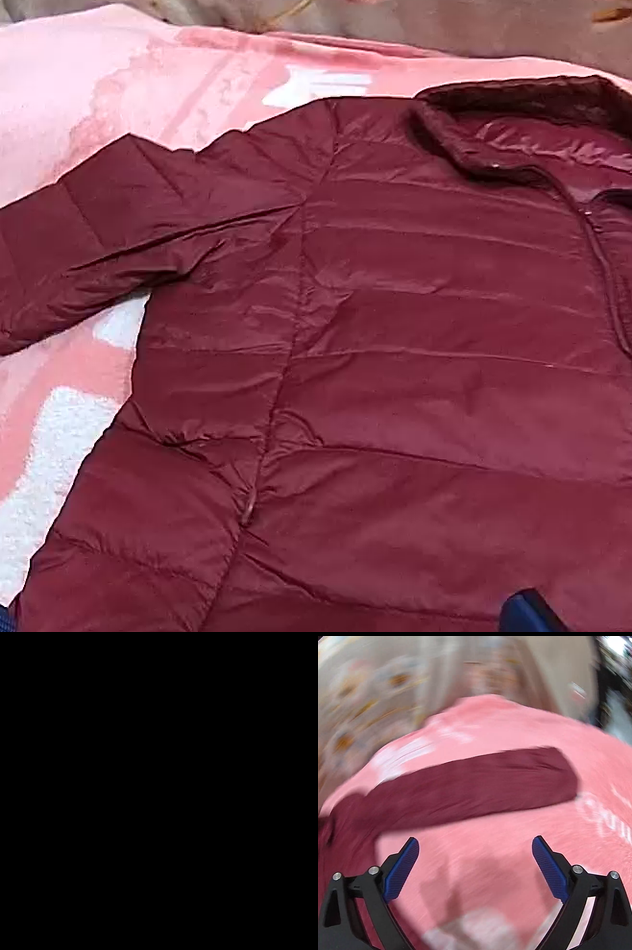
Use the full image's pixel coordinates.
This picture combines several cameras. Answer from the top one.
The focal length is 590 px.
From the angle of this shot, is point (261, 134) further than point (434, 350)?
Yes

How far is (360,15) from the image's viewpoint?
0.566 m

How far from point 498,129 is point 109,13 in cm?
42.7

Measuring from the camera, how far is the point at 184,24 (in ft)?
1.970

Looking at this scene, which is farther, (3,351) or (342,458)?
(3,351)

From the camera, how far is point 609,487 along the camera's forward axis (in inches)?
8.33

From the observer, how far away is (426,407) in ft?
0.803

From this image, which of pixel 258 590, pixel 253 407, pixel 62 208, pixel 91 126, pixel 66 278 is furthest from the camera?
pixel 91 126

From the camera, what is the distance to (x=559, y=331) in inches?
11.25

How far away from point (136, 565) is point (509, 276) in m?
0.245

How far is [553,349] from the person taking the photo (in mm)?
272

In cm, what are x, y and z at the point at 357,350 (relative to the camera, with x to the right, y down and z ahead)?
(2.0, 1.6, 27.7)

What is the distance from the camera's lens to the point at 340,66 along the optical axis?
573mm

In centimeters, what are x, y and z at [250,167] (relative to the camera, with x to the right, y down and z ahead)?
(-4.4, -10.8, 41.3)

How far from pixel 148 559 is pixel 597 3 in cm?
60.6

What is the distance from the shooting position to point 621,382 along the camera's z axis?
0.828 ft

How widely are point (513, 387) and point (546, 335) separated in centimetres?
4.7
